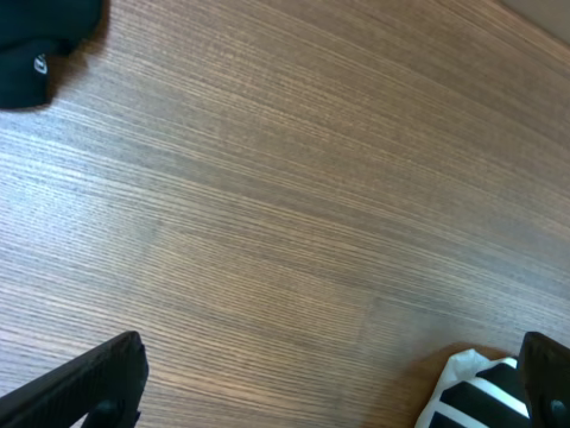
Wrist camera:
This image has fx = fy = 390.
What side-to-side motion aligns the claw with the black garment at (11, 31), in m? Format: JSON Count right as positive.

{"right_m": -0.184}

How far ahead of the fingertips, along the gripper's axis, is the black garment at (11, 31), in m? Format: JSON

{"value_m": 0.169}

